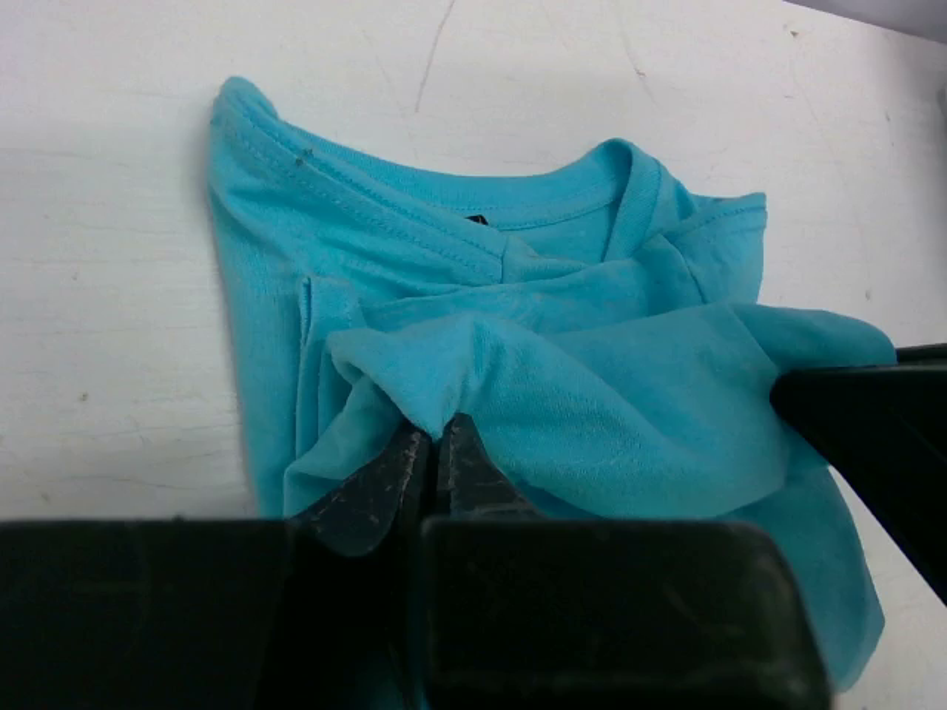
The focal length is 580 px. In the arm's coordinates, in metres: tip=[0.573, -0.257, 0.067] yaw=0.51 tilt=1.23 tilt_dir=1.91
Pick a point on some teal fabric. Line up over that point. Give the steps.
Teal fabric: at (602, 244)
Going straight down, the gripper lands at: (392, 449)
Gap right in the picture ~ 0.083 m
Gap up in the picture ~ 0.087 m
Picture right, in the arm's axes = (cos(yaw), sin(yaw)) = (cos(0.51), sin(0.51)) = (0.873, 0.488)
Picture up, in the arm's axes = (-sin(yaw), cos(yaw)) = (-0.488, 0.873)
Move = gap right * picture right + gap up * picture up = 0.083 * (0.873, 0.488) + 0.087 * (-0.488, 0.873) = (0.030, 0.116) m
Goal = tip + move = (0.573, -0.257) + (0.030, 0.116) = (0.603, -0.141) m
Distance to move = sqrt(0.030**2 + 0.116**2) = 0.120 m
Lined up already (within 0.02 m)? 0.120 >= 0.02, so no
